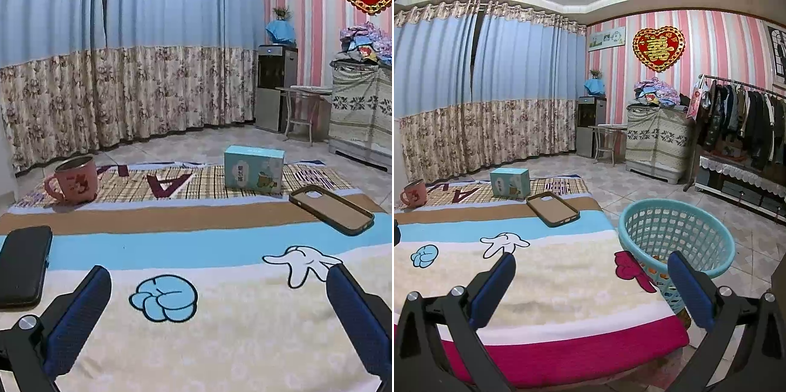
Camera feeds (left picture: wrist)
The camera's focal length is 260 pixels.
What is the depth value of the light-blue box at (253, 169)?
47.0 cm.

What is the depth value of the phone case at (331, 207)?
40.4 cm.

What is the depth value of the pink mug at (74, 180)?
42.7 cm.

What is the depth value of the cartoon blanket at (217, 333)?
21.8 cm.

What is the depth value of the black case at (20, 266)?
27.6 cm.

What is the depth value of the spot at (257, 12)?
265.4 cm.

